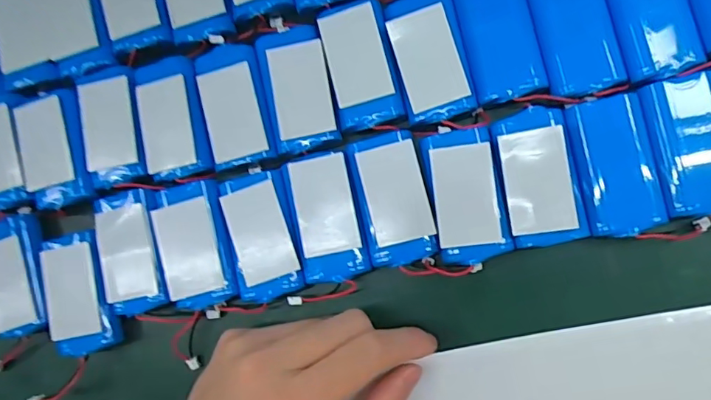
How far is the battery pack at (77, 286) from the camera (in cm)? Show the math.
Endpoints: (57, 238), (93, 353)
True size ≈ 6.7 cm
Apparent size = √((93 − 57)² + (353 − 238)²) = 121 px
Focal length ≈ 510 px
Distance = focal length × true size ÷ apparent size = 510 × 6.7 ÷ 121 = 28.2 cm
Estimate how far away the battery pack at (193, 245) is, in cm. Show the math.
Endpoints: (177, 185), (206, 308)
True size ≈ 6.9 cm
Apparent size = √((206 − 177)² + (308 − 185)²) = 126 px
Distance = focal length × true size ÷ apparent size = 510 × 6.9 ÷ 126 = 27.9 cm
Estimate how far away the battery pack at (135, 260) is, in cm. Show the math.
Endpoints: (118, 193), (140, 314)
True size ≈ 6.8 cm
Apparent size = √((140 − 118)² + (314 − 193)²) = 123 px
Distance = focal length × true size ÷ apparent size = 510 × 6.8 ÷ 123 = 28.2 cm
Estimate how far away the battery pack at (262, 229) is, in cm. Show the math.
Endpoints: (247, 174), (274, 299)
True size ≈ 6.9 cm
Apparent size = √((274 − 247)² + (299 − 174)²) = 128 px
Distance = focal length × true size ÷ apparent size = 510 × 6.9 ÷ 128 = 27.5 cm
